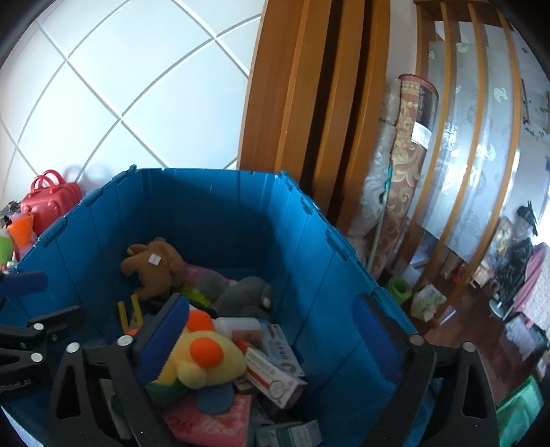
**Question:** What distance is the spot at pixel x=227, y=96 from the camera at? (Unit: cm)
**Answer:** 57.9 centimetres or so.

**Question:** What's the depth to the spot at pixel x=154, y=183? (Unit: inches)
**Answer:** Around 18.2 inches.

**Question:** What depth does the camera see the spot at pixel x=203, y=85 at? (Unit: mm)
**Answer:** Estimated at 534 millimetres.

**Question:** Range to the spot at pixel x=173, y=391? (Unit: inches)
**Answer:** Its depth is about 6.6 inches.

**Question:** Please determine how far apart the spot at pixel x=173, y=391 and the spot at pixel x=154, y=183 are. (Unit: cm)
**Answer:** I'd say 45.9 centimetres.

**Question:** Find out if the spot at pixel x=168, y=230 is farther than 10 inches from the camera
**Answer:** Yes

